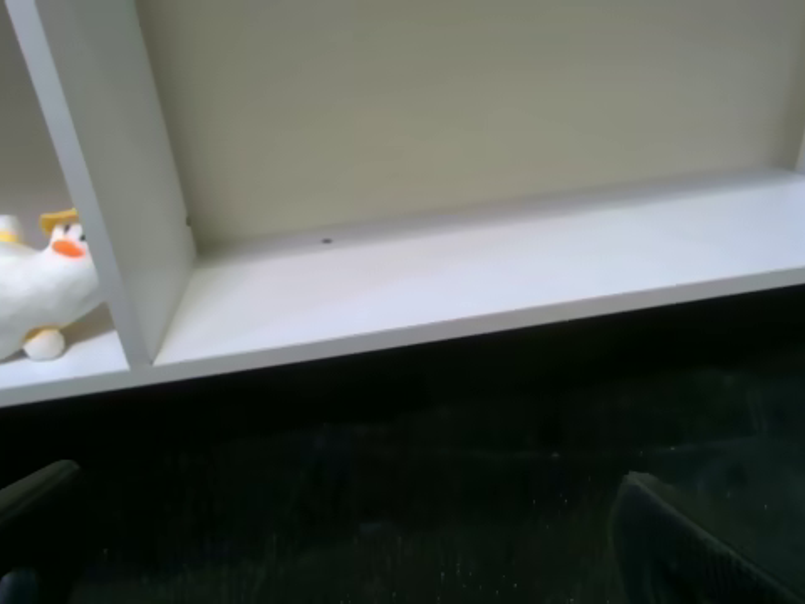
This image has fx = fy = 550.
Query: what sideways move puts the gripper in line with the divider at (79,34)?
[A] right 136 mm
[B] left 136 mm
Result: B
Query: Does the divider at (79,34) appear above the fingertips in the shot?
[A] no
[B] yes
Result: B
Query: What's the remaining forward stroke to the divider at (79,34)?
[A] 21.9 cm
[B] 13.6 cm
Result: A
